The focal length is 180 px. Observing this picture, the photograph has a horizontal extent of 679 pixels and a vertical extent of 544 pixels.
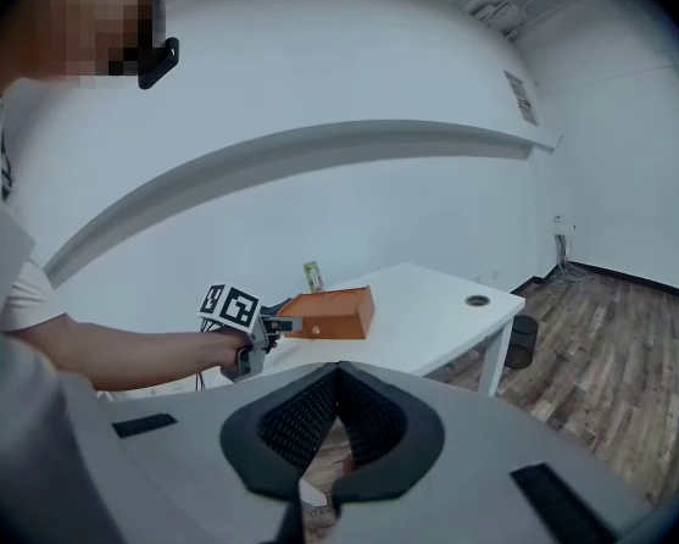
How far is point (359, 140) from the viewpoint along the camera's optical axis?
86.3 centimetres

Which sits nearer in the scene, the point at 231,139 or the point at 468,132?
the point at 231,139

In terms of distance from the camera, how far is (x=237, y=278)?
34.29 inches

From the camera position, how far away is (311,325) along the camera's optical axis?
46.4 centimetres

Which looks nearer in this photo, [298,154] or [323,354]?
[323,354]

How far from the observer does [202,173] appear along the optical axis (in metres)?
0.729

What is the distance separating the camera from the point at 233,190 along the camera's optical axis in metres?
0.785

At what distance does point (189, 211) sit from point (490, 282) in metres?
2.109

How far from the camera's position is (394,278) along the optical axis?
0.756m

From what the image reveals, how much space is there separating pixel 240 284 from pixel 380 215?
829 millimetres

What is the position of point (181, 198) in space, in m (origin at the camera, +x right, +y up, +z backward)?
(-0.805, 0.374, -0.727)

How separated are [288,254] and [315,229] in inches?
7.19

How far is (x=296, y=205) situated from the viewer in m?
0.867

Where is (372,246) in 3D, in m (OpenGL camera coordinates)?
(0.180, 0.137, -0.990)

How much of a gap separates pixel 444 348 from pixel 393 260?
75.4cm

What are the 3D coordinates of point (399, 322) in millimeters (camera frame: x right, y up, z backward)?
(152, -129, -448)

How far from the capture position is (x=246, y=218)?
827mm

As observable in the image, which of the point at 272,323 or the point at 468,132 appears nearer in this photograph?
the point at 272,323

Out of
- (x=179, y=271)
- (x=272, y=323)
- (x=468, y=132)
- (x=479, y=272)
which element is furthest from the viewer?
(x=479, y=272)

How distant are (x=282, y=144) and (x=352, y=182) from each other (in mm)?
401

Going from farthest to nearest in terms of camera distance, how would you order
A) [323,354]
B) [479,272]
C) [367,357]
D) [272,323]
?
[479,272]
[323,354]
[367,357]
[272,323]

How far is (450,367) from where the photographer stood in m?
1.031

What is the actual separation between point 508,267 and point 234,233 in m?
2.094
